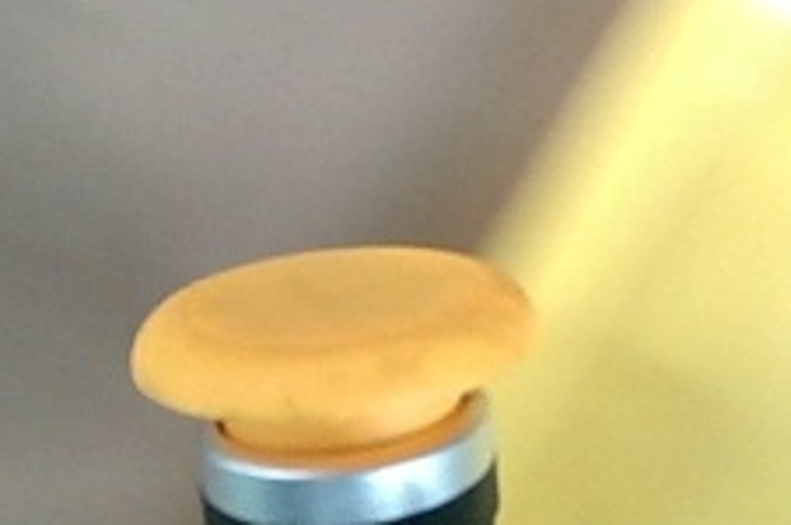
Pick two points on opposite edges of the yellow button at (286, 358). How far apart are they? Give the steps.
Real size ≈ 4.1 cm
Endpoints: (134, 380), (532, 323)
Apparent size = √((532 − 134)² + (380 − 323)²) = 402 px
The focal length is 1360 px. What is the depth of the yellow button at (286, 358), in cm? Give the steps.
Depth = focal length × real size ÷ apparent size = 1360 × 4.1 ÷ 402 = 13.9 cm
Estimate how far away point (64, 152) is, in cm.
23.4
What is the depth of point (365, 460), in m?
0.129
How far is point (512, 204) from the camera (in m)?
0.241
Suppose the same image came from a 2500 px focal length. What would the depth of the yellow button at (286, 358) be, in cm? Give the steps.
Depth = focal length × real size ÷ apparent size = 2500 × 4.1 ÷ 402 = 25.5 cm
